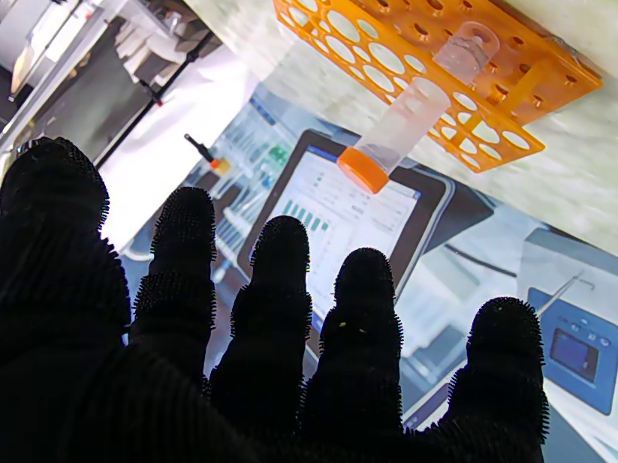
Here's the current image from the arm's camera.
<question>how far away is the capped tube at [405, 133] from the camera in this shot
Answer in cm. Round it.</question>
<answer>27 centimetres.</answer>
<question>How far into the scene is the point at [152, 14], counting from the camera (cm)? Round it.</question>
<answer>158 centimetres.</answer>
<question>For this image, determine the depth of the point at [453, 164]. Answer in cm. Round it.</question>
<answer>56 centimetres.</answer>
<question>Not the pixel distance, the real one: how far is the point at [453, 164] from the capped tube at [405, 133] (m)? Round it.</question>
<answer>0.32 metres.</answer>
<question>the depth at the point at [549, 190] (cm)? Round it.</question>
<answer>44 centimetres.</answer>
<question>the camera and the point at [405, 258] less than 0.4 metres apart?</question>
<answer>No.</answer>
